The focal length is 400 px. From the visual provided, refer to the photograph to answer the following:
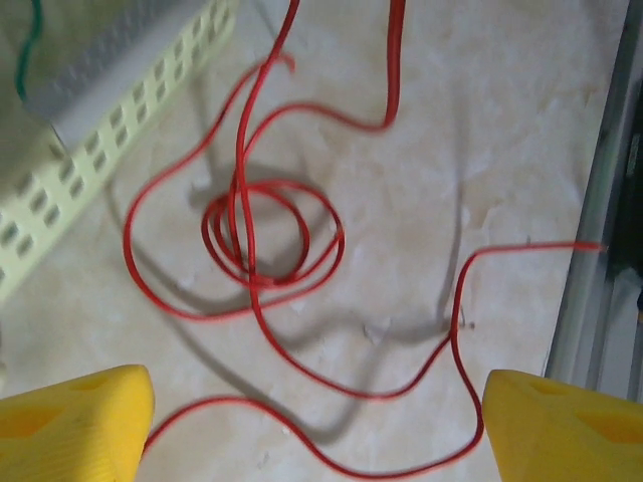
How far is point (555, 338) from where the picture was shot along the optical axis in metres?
0.231

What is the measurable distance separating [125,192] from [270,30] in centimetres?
13.3

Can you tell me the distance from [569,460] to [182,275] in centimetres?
15.9

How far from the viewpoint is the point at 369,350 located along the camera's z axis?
19.7cm

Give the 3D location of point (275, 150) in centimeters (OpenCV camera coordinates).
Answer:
(-2.1, -5.1, 21.6)

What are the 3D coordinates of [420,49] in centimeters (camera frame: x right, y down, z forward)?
(7.2, -13.3, 26.8)

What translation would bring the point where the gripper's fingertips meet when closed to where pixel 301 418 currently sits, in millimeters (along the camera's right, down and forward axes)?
(-7, 45, 86)

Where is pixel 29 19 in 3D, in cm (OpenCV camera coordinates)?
(-14.2, -11.2, 19.5)

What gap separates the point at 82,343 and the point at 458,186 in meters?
0.216

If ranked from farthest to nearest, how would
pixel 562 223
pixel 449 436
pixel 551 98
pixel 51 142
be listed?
pixel 551 98 > pixel 562 223 > pixel 449 436 > pixel 51 142

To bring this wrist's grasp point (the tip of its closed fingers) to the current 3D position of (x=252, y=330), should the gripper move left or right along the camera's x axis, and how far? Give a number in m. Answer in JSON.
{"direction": "left", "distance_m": 0.030}

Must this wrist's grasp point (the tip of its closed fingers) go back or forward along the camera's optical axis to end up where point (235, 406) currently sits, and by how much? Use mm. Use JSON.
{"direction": "forward", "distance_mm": 80}

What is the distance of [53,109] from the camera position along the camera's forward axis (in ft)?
0.348

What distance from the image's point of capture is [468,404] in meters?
0.203

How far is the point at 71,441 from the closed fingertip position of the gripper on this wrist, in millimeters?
50

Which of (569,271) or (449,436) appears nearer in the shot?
(449,436)

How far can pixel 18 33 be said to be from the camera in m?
0.191

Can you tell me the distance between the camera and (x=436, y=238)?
0.227 metres

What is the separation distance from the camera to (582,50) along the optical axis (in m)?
0.318

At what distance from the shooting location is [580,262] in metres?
0.252

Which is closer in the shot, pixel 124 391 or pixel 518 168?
pixel 124 391

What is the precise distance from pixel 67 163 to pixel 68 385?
9.6 centimetres

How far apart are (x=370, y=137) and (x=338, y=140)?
0.021m

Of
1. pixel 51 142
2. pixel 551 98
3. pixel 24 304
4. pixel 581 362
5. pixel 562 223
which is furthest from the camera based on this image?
pixel 551 98

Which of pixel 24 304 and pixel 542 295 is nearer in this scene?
pixel 24 304

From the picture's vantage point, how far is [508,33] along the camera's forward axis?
29.9 cm

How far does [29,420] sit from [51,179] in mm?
99
